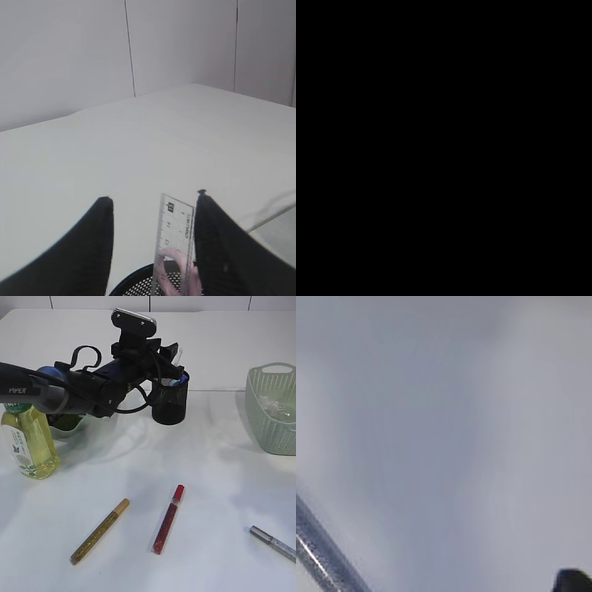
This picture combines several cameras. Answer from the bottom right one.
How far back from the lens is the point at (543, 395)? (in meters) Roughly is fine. 0.33 m from the camera.
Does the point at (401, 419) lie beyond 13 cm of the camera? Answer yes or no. yes
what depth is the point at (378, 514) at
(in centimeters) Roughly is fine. Roughly 32 cm.
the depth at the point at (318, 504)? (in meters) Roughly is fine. Looks like 0.31 m.
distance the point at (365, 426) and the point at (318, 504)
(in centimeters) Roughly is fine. About 4 cm, straight-line.
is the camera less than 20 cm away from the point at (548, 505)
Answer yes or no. no
